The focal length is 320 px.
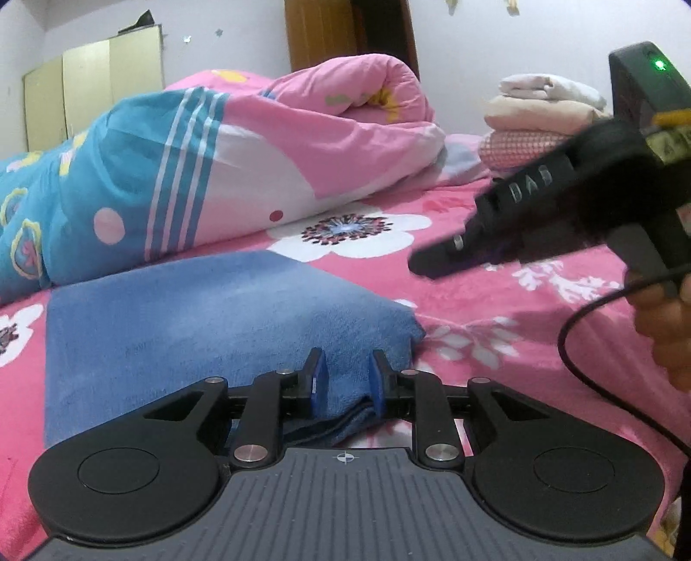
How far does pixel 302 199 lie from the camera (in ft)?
1.56

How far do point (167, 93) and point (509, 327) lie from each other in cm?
50.4

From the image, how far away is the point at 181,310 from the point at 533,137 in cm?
57.7

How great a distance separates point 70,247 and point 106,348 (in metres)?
0.39

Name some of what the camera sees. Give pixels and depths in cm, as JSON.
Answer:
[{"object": "blue cloth", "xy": [216, 328], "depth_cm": 17.4}, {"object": "bed", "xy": [540, 328], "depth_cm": 19.4}]

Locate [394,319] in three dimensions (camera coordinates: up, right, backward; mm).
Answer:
(-21, 30, -197)

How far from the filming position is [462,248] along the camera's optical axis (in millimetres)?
151

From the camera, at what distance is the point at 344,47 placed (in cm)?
222.2

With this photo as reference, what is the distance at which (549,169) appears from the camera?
9.7 centimetres

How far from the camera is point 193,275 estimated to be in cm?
22.9

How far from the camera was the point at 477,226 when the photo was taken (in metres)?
0.14

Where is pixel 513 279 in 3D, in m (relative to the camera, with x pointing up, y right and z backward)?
(0.005, 0.147, -0.258)

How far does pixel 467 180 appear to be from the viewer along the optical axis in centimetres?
68.5

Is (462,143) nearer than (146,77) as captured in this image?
Yes

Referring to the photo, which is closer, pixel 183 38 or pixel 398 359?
pixel 398 359

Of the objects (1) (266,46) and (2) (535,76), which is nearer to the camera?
(2) (535,76)

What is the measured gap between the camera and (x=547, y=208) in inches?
4.16

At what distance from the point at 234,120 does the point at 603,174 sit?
43.7cm
